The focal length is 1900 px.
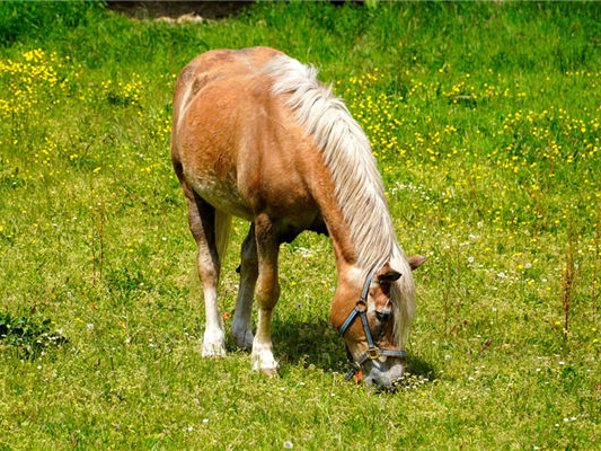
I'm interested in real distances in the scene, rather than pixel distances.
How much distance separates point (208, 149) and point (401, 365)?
110 inches

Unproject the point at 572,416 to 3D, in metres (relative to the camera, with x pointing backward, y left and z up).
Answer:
(-12.03, -1.72, -1.21)

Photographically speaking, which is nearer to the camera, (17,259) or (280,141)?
(280,141)

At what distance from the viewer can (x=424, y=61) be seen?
83.8 ft

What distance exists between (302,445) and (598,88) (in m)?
13.3

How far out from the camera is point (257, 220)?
13.1m

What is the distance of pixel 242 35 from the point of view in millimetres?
26794

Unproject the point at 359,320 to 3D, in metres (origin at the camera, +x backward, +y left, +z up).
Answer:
(-12.35, -0.38, -0.62)

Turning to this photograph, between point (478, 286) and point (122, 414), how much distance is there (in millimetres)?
5440

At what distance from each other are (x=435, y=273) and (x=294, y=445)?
19.9 ft

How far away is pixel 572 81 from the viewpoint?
24.0 meters

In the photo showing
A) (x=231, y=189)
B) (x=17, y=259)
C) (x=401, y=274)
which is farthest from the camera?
(x=17, y=259)

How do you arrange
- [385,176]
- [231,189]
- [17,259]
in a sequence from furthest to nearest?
[385,176]
[17,259]
[231,189]

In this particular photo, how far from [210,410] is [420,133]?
10.4 meters

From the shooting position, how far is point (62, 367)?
1312 centimetres

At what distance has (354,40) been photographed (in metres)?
26.8

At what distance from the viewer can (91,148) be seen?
74.3 ft

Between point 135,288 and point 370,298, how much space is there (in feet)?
15.5

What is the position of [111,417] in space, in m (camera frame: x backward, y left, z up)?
(-11.71, 1.17, -1.18)

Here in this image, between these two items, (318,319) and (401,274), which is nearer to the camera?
(401,274)

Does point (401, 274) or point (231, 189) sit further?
point (231, 189)

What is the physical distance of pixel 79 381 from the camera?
41.5 feet

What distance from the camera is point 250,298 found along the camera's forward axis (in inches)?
598
